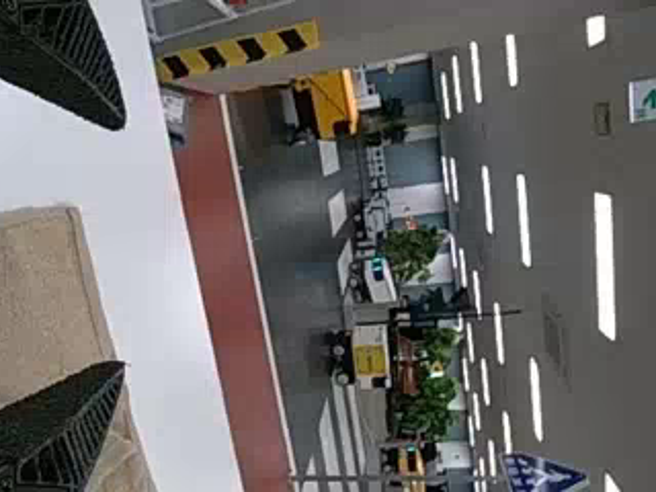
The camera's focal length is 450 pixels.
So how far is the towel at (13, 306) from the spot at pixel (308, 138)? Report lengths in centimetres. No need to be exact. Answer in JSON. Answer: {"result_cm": 462}
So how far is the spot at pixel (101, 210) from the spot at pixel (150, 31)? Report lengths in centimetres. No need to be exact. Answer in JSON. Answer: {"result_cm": 190}
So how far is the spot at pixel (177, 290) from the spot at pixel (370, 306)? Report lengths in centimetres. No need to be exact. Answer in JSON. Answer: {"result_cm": 656}
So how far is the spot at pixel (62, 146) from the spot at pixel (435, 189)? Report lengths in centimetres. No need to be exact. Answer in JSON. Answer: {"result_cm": 1084}
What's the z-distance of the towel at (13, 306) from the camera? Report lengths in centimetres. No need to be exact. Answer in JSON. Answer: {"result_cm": 28}
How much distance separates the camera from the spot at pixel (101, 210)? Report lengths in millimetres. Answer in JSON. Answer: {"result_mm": 380}
